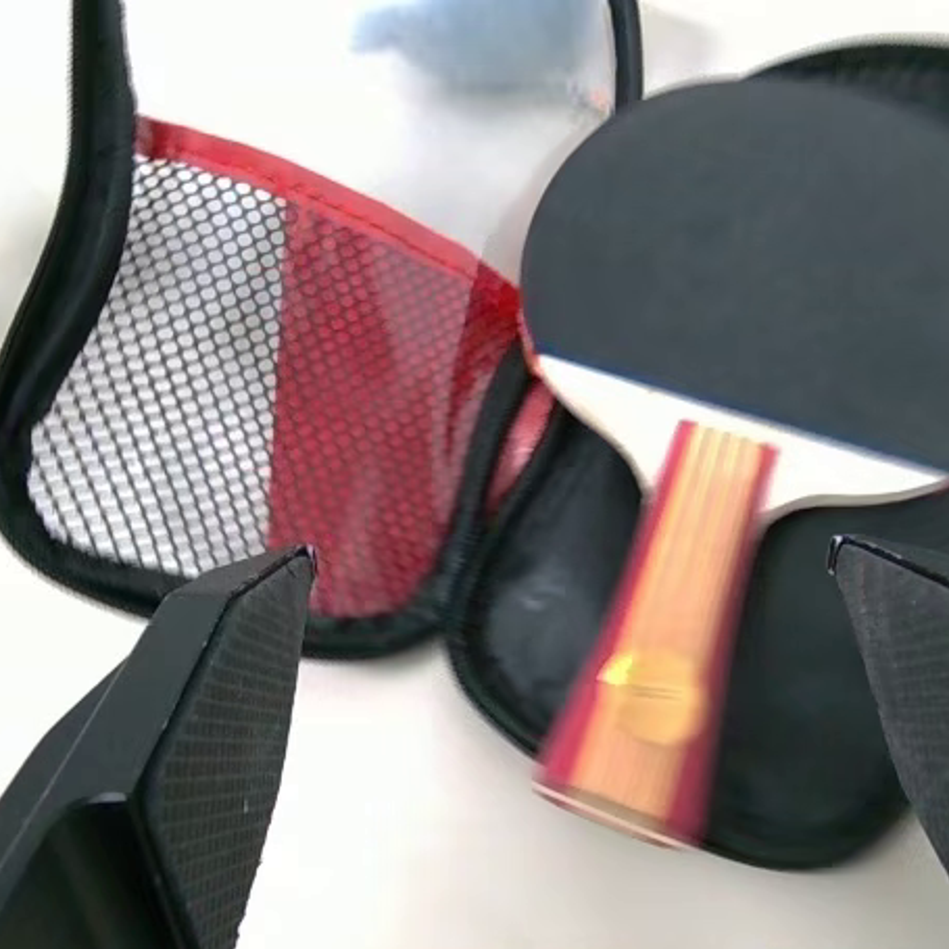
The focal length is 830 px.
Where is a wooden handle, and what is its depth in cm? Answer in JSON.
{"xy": [655, 626], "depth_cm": 17.1}
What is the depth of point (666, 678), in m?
0.17
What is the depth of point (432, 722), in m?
0.19
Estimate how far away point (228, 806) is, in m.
0.07
